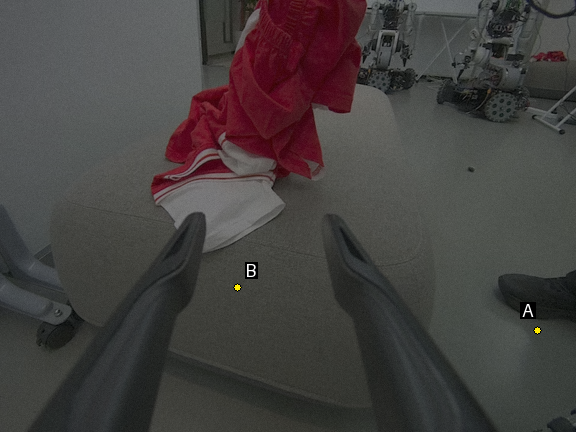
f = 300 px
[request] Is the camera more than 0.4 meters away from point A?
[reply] yes
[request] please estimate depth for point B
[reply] Maybe 0.340 meters.
